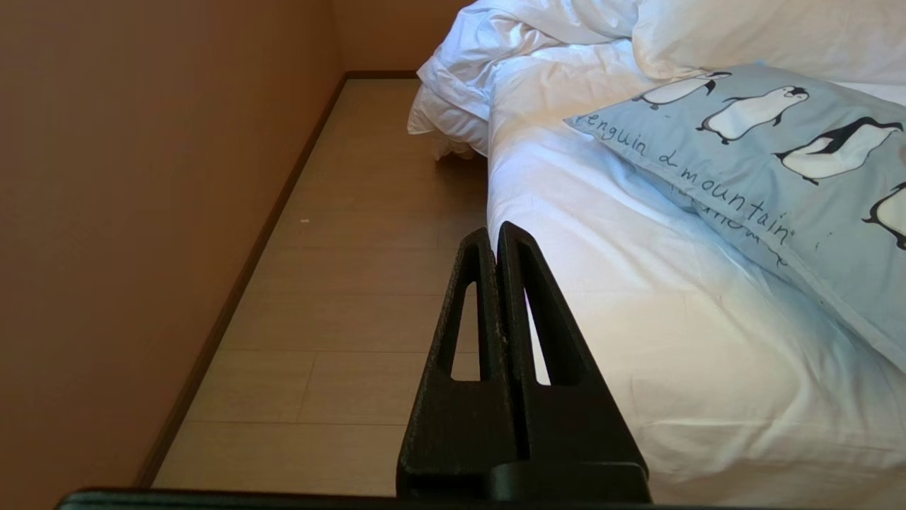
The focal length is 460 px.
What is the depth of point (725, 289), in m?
0.539
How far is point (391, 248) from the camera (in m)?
1.523
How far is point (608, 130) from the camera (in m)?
0.701
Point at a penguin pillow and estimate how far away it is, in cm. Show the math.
Pixel: (765, 142)
Endpoints: (735, 247), (850, 89)
Size in pixels = √((850 − 735)² + (247 − 89)²) = 195 px
Real size ≈ 23.5 cm
Distance = focal length × real size / size in pixels = 460 × 23.5 / 195 = 55.4 cm
